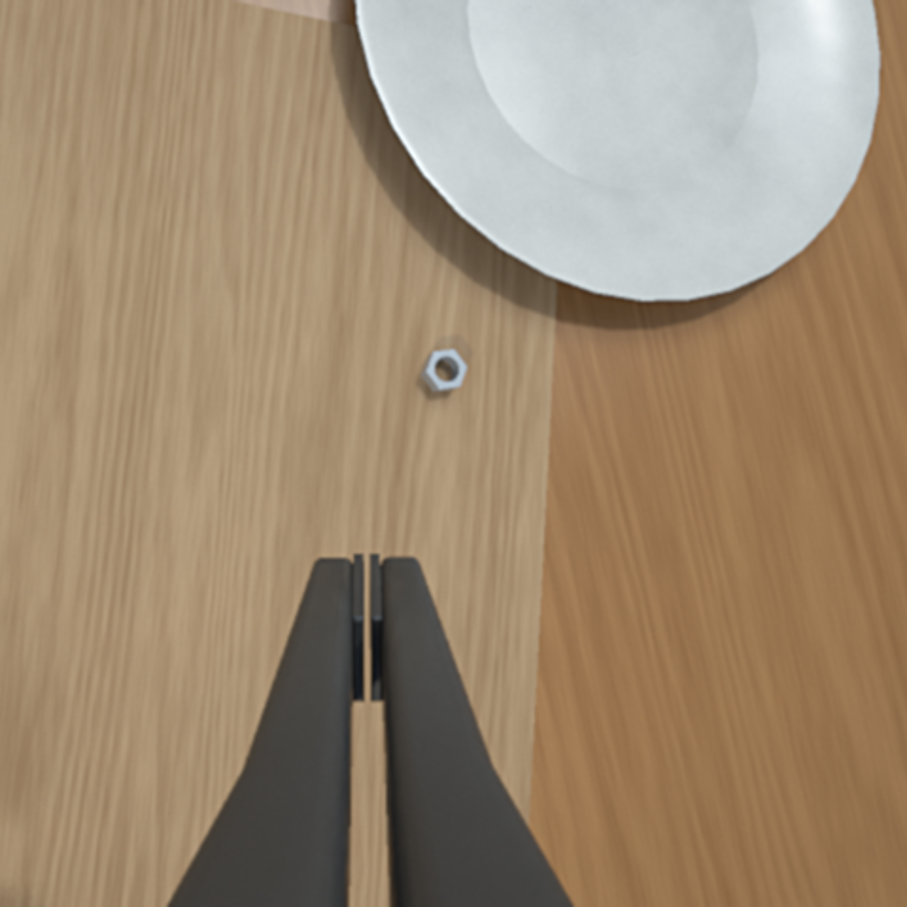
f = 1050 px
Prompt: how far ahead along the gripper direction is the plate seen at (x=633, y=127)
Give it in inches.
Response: 9.9 in

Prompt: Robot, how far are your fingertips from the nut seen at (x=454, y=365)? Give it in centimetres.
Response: 20.2 cm

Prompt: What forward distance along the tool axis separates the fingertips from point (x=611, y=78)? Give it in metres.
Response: 0.255 m

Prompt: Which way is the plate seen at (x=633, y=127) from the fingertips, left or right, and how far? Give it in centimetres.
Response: right by 10.0 cm

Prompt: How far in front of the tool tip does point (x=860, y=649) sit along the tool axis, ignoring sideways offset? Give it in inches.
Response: 7.9 in

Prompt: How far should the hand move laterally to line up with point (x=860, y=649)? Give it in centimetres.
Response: right by 18.7 cm

